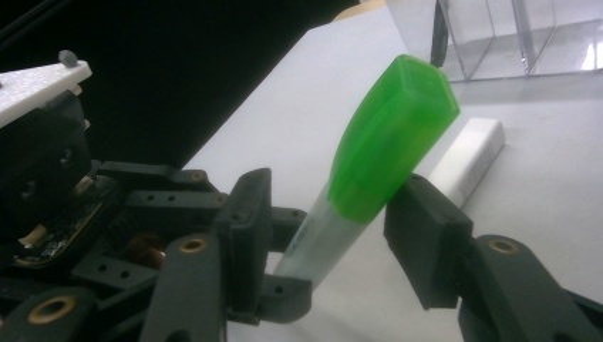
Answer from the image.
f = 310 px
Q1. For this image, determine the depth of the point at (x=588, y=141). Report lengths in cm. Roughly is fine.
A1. 17cm

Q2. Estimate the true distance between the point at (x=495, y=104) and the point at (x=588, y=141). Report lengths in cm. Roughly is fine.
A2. 6cm

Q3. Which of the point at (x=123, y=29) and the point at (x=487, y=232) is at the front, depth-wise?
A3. the point at (x=487, y=232)

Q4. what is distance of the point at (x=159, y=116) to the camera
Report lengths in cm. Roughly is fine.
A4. 100cm

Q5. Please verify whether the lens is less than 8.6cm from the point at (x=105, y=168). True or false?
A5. false

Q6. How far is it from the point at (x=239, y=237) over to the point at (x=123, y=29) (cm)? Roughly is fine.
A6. 111cm

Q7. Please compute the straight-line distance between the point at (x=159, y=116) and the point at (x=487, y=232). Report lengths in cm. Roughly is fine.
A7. 103cm

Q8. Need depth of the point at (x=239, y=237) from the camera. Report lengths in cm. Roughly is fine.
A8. 7cm

